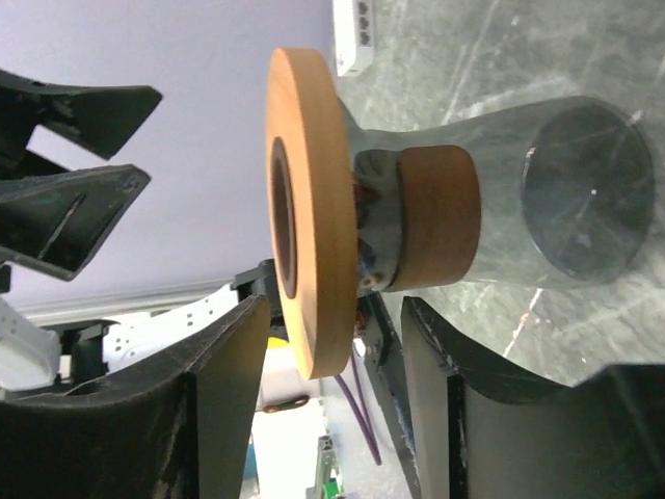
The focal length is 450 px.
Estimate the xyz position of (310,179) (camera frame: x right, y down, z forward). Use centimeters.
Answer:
(-0.6, -1.8, 11.9)

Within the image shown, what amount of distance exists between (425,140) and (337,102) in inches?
2.21

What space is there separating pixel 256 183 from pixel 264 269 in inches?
11.37

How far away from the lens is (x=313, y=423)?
1021 millimetres

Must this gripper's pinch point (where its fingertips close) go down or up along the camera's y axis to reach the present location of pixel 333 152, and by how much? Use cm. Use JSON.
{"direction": "up", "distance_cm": 4.4}

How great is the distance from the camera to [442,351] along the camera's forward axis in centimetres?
9.2

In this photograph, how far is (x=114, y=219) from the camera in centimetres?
27.7

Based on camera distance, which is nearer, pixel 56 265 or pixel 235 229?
pixel 56 265

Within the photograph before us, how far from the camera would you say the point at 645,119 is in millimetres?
173

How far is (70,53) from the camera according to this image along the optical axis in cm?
58.2

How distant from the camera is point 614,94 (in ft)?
0.611

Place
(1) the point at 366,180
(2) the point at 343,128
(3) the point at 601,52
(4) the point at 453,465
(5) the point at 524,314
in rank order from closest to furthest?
(4) the point at 453,465
(2) the point at 343,128
(1) the point at 366,180
(3) the point at 601,52
(5) the point at 524,314

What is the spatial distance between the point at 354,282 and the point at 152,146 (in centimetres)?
65.2

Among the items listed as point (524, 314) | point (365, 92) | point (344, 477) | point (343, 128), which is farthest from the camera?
point (344, 477)

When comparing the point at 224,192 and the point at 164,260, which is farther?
the point at 164,260

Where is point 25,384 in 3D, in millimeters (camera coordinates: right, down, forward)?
(-351, 154, 528)

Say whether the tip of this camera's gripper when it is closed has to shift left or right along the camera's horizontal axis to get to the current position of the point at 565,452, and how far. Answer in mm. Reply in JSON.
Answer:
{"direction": "right", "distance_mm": 21}

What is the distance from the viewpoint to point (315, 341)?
135 mm

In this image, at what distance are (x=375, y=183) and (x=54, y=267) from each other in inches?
8.69

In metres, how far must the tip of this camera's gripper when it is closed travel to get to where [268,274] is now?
0.388

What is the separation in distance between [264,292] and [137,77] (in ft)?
1.158

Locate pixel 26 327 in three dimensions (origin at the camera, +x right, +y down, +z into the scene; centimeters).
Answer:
(-32.4, 8.3, 48.9)

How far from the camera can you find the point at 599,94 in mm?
195

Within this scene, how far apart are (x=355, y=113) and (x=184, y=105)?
0.273m

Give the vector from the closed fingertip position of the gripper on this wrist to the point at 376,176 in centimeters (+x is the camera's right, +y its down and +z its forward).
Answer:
(1.4, -4.4, 0.9)

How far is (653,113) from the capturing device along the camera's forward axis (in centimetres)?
17.0

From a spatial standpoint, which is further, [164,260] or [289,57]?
[164,260]
